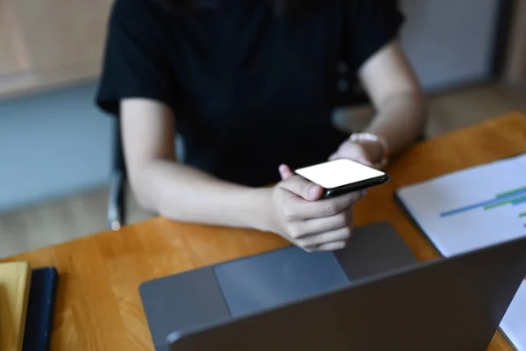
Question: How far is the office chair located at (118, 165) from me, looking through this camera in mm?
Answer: 1498 millimetres.

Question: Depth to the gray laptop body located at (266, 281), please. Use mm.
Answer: 1042 millimetres.

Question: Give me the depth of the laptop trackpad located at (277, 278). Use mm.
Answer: 1045 millimetres.

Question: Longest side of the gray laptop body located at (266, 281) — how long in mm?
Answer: 324 millimetres.

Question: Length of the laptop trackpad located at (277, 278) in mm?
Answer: 149 millimetres.

